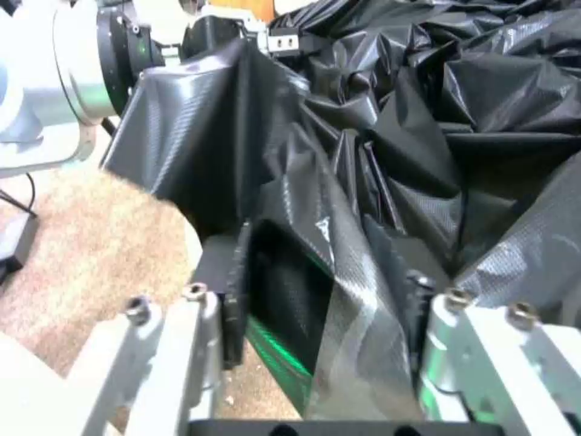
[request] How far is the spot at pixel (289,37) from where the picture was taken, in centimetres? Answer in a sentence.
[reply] The camera is separated from the spot at pixel (289,37) by 26.3 centimetres.
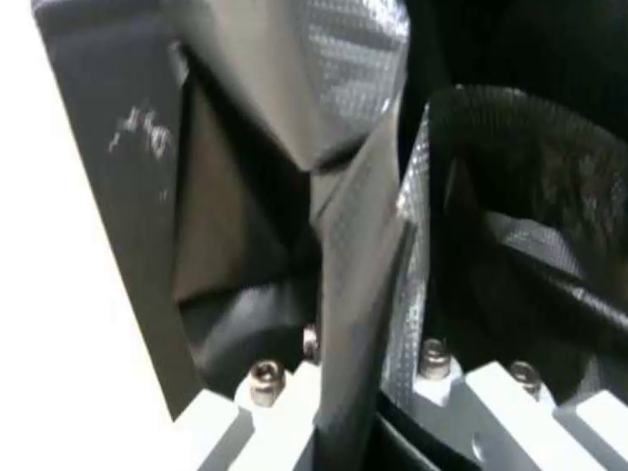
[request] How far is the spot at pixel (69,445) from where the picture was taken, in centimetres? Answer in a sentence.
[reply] The camera is separated from the spot at pixel (69,445) by 17.6 centimetres.
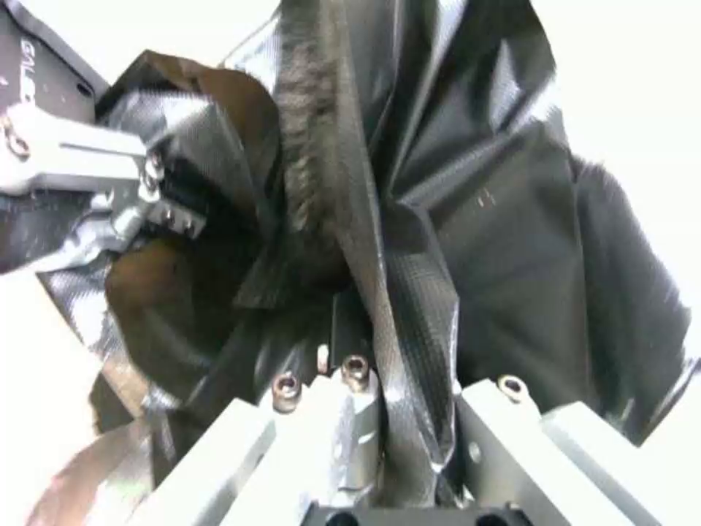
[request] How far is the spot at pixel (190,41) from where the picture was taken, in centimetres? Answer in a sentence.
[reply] The camera is separated from the spot at pixel (190,41) by 25.4 centimetres.
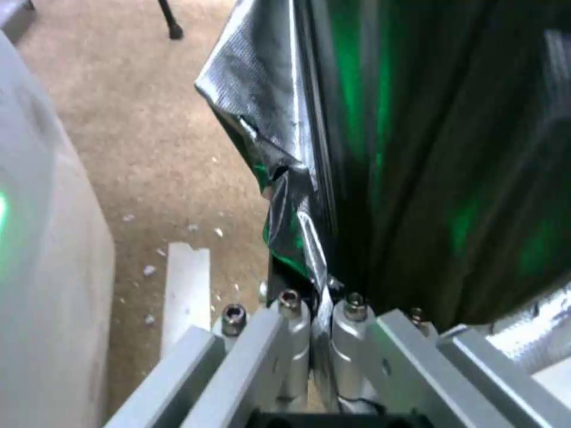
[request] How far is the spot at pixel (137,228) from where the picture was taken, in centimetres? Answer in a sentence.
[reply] The camera is separated from the spot at pixel (137,228) by 39.7 centimetres.
